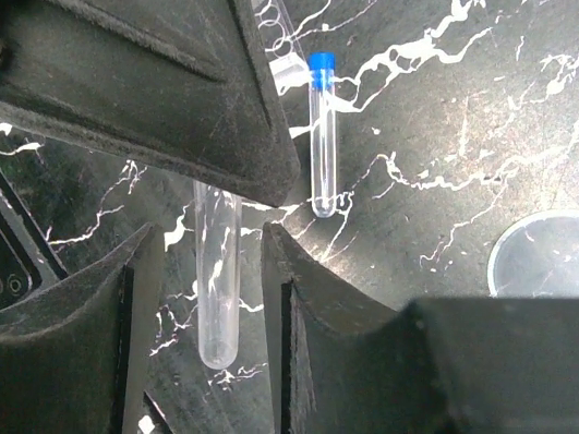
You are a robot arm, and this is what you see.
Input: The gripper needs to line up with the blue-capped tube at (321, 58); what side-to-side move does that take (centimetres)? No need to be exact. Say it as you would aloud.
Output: right five centimetres
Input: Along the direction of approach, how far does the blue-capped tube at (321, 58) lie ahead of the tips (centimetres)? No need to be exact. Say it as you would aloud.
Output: twelve centimetres
